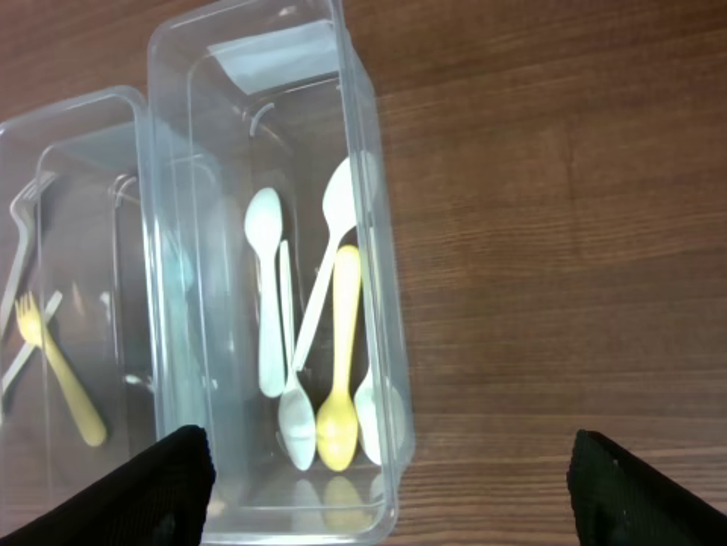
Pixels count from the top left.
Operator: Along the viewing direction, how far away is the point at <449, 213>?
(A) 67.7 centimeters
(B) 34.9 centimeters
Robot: (B)
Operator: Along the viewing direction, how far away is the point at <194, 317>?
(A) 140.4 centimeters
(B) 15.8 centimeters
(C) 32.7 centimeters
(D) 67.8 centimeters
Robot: (C)
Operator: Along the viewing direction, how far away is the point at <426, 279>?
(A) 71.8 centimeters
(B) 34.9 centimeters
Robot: (B)
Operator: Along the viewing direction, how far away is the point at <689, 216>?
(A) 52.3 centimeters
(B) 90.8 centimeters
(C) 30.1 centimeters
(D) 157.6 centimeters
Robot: (C)
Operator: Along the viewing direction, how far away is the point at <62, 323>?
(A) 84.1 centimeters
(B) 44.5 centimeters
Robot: (B)
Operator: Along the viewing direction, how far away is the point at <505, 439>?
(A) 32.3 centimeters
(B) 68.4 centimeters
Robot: (A)
